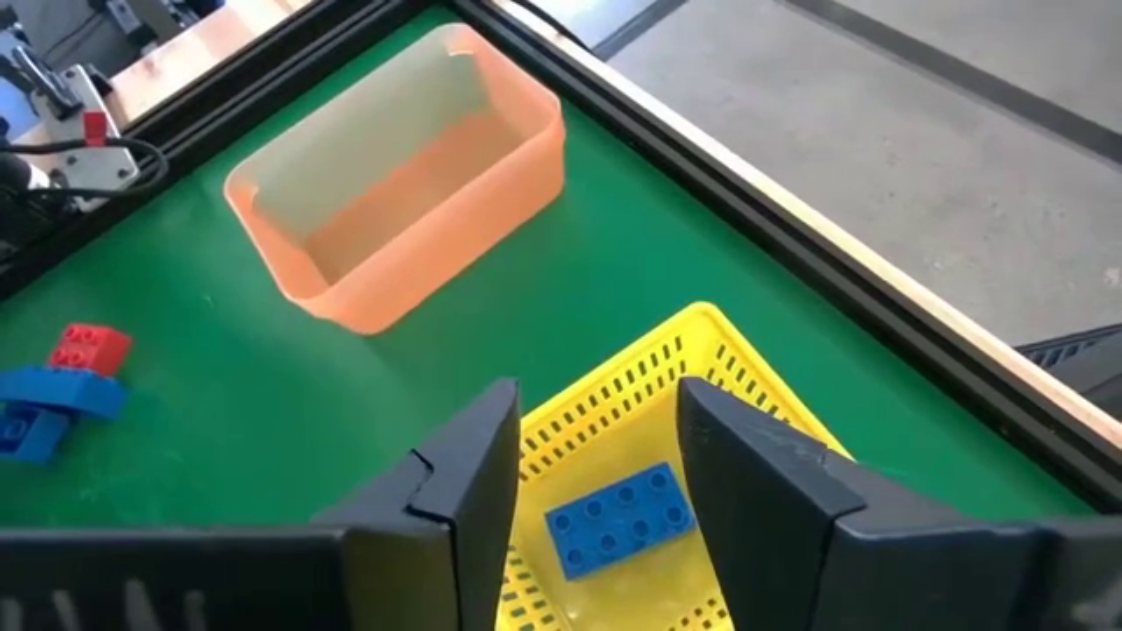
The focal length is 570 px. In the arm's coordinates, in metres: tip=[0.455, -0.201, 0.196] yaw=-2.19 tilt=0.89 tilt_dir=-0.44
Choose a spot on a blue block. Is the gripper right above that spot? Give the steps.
Blue block: pixel (617, 516)
Spot straight below the gripper: (667, 542)
Gap right in the picture ≈ -0.022 m
Gap up in the picture ≈ 0.012 m
Picture right, in the arm's axes = (cos(yaw), sin(yaw)) = (cos(-2.19), sin(-2.19)) = (-0.580, -0.814)
Picture up, in the arm's axes = (-sin(yaw), cos(yaw)) = (0.814, -0.580)
Move = gap right * picture right + gap up * picture up = -0.022 * (-0.580, -0.814) + 0.012 * (0.814, -0.580) = (0.023, 0.011) m
New position = tip + move = (0.455, -0.201) + (0.023, 0.011) = (0.478, -0.190) m
Distance to move = sqrt(0.023^2 + 0.011^2) = 0.025 m
Lined up (within 0.02 m)? 0.025 >= 0.02, so no
